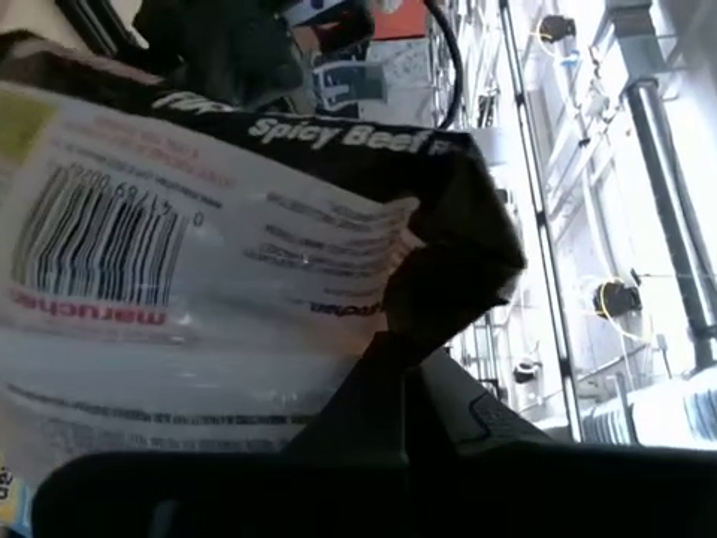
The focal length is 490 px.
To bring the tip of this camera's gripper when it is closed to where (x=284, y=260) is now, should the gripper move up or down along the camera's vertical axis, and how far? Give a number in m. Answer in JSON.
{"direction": "up", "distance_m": 0.021}

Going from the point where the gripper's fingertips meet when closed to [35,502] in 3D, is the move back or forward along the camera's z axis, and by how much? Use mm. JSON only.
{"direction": "back", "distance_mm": 75}

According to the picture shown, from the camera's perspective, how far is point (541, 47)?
4.770 meters

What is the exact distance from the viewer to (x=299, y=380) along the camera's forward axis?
0.106 meters

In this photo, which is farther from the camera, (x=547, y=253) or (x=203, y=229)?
(x=547, y=253)

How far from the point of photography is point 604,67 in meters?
3.939

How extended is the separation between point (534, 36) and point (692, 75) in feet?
6.175

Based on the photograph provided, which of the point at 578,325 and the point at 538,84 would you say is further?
the point at 538,84

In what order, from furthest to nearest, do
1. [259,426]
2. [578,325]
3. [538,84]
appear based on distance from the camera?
[538,84]
[578,325]
[259,426]

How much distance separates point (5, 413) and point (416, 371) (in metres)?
0.095

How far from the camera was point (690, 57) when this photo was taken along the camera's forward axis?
335.0 centimetres

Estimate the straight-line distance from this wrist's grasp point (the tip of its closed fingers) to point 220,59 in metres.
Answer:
0.200

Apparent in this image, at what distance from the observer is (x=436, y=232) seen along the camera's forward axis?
98mm

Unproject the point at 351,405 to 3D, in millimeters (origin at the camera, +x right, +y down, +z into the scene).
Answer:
(-1, 20, 70)

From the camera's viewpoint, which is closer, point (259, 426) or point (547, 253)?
point (259, 426)

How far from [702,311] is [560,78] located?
258.9 cm

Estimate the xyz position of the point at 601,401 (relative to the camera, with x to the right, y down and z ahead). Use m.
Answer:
(1.903, 1.040, 3.804)

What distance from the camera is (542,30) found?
4.618 meters

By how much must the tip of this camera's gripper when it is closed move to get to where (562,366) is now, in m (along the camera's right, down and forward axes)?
(1.775, 0.840, 4.138)

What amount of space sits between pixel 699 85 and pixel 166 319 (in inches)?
160.66

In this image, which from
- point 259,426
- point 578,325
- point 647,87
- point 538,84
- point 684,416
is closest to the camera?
point 259,426

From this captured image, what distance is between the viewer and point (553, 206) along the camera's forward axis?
4.596 metres

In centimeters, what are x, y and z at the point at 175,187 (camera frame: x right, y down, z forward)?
(-4.1, -1.8, 10.5)

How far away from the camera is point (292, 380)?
0.106m

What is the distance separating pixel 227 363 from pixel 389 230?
4.6 cm

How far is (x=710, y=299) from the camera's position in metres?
2.941
